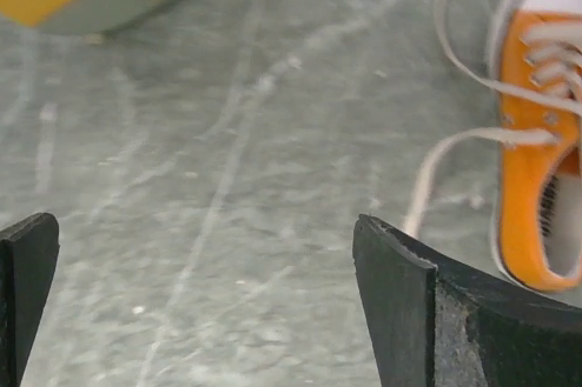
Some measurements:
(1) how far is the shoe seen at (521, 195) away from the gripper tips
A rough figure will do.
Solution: 29 cm
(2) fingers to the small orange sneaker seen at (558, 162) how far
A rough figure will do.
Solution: 31 cm
